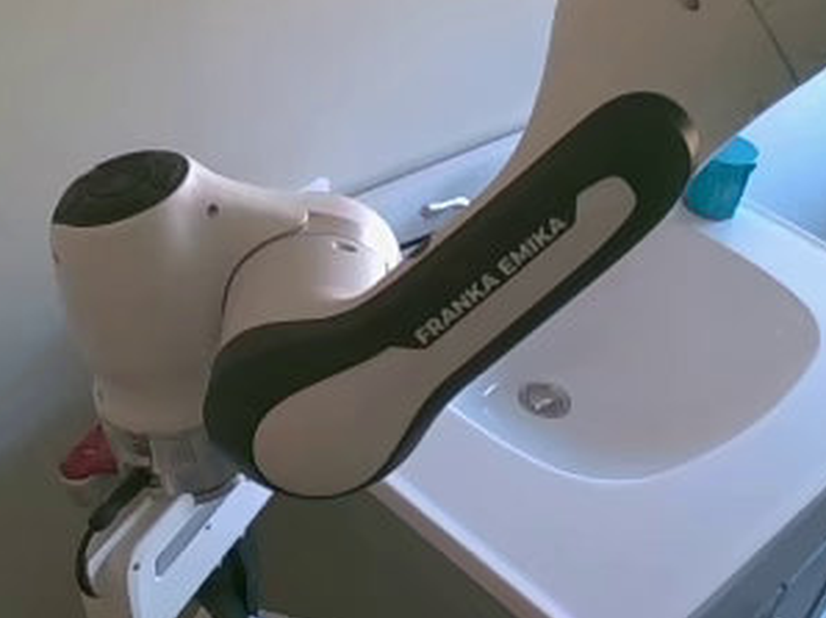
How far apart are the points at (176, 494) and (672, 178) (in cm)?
33.3
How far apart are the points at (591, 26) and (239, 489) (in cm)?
36.1
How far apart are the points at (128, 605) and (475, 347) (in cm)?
26.1
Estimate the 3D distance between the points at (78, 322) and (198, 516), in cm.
15.0
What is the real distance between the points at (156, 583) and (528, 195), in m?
0.323
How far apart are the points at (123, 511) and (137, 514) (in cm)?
0.9
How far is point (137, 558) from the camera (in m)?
0.602
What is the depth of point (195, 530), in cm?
65.1
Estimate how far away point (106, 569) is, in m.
0.598
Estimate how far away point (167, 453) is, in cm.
60.1
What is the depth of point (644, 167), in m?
0.462
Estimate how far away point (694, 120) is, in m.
0.474
